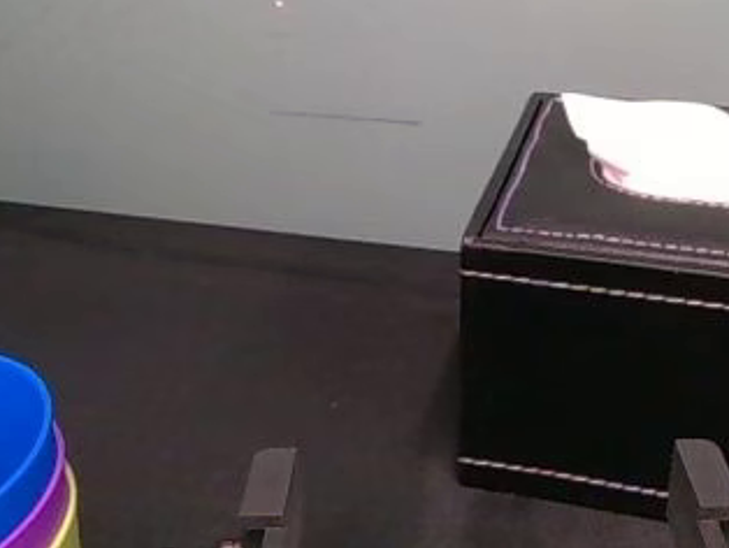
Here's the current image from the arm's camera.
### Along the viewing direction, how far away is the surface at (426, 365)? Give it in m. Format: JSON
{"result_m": 0.370}

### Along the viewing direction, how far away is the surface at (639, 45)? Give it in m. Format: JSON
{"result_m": 0.612}

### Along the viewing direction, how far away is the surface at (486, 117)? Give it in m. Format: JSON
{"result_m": 0.678}

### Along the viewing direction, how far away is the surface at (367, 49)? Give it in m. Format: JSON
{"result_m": 0.681}

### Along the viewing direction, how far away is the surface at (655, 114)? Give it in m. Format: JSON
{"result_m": 0.296}

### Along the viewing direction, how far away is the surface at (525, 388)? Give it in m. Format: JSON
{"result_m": 0.286}

